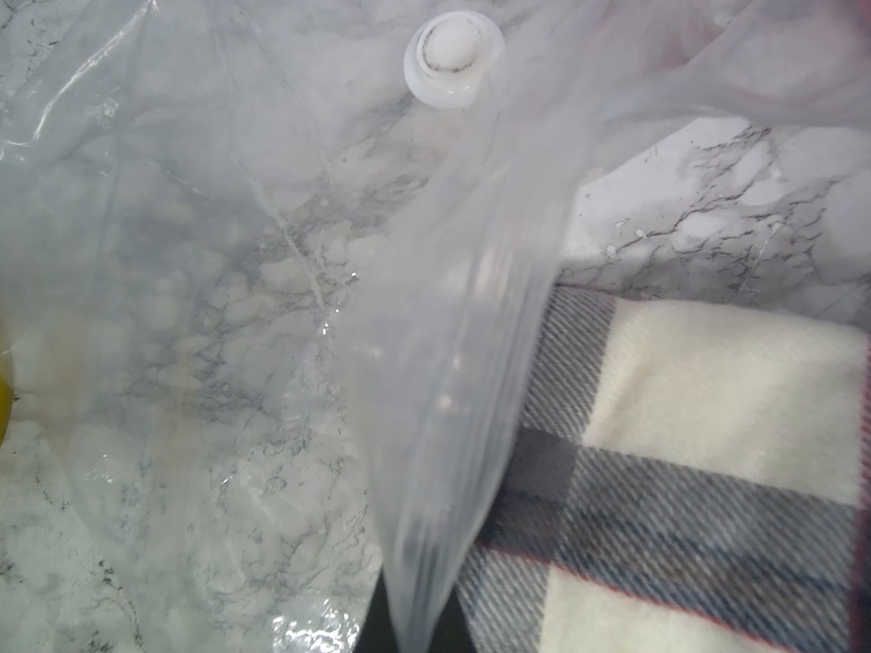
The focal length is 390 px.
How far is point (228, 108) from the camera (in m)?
0.256
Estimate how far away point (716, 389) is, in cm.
12.7
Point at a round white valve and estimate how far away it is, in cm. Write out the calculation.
Position in the image: (457, 43)
Edge pixels: (413, 36), (483, 75)
Size in the image = √((483 − 413)² + (75 − 36)²) = 80 px
Real size ≈ 4.7 cm
Distance = focal length × real size ÷ size in the image = 390 × 4.7 ÷ 80 = 22.9 cm
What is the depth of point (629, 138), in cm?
21.3
